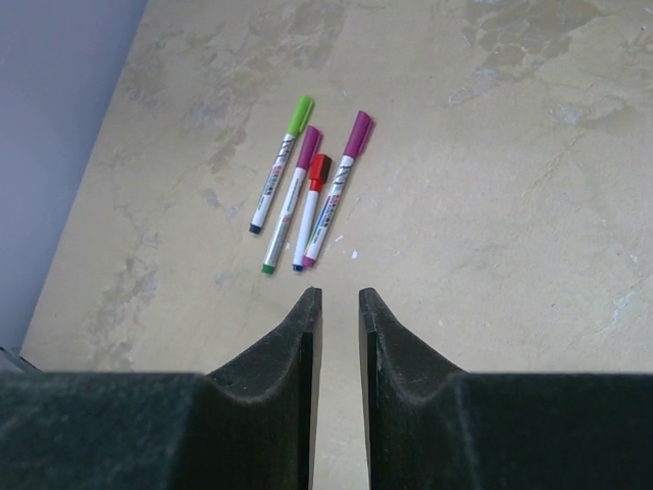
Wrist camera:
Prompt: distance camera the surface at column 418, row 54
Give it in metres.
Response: about 0.374 m

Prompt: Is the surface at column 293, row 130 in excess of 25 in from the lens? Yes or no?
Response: no

